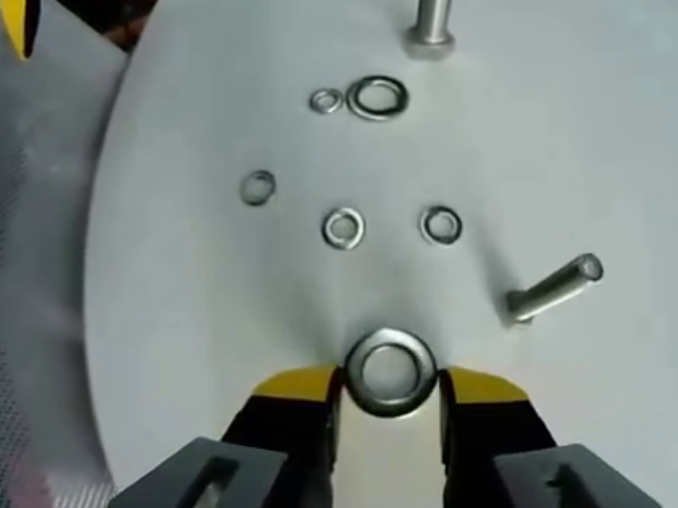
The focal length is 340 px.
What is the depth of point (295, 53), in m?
0.200
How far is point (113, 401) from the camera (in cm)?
11.0
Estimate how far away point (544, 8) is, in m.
0.238
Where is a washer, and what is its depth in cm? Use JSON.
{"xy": [385, 82], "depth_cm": 18.5}
